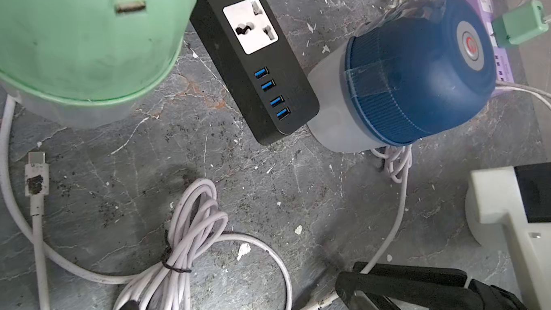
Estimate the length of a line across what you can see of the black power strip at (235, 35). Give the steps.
Physical size ≈ 5.6 cm
Edge pixels: (207, 51), (274, 15)
Size in pixels = √((274 − 207)² + (51 − 15)²) = 76 px
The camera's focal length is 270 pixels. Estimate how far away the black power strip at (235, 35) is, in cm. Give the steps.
Depth = focal length × physical size / size in pixels = 270 × 5.6 / 76 = 19.9 cm
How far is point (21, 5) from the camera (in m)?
0.07
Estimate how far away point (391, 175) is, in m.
0.28
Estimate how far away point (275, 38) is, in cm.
20.4
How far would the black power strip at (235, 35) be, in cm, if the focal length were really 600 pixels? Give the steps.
Depth = focal length × physical size / size in pixels = 600 × 5.6 / 76 = 44.2 cm
